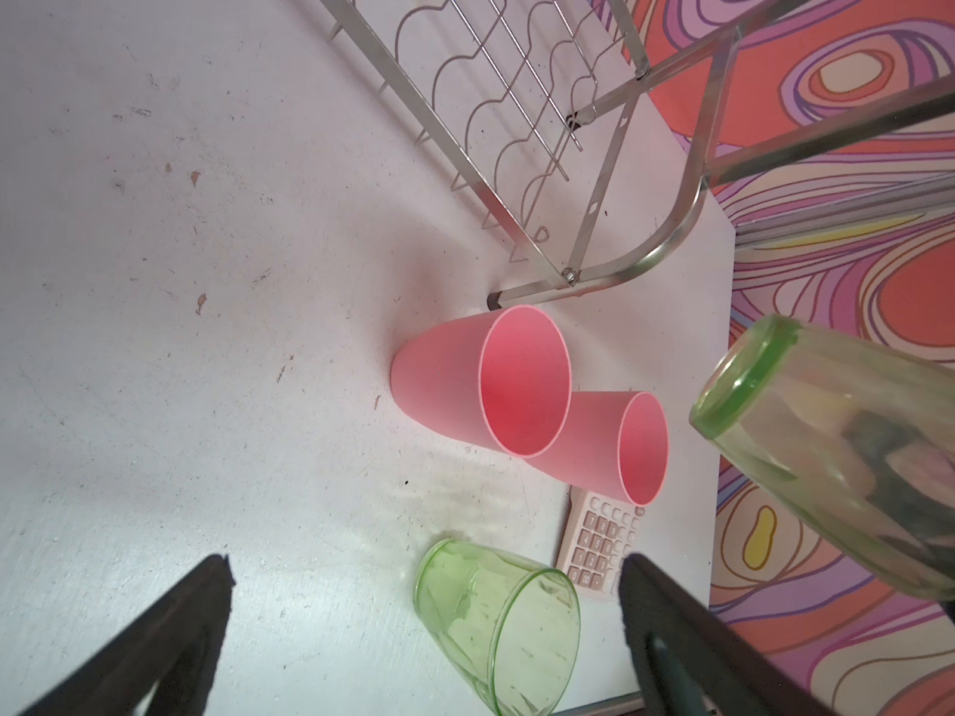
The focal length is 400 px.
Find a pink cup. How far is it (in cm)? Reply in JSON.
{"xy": [606, 456], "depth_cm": 28.3}
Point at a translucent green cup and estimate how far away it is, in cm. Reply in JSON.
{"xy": [498, 605], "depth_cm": 23.0}
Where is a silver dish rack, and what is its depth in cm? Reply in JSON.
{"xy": [538, 43], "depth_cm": 40.3}
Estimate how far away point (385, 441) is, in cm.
28.5
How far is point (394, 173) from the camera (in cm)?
29.6
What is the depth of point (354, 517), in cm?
26.9
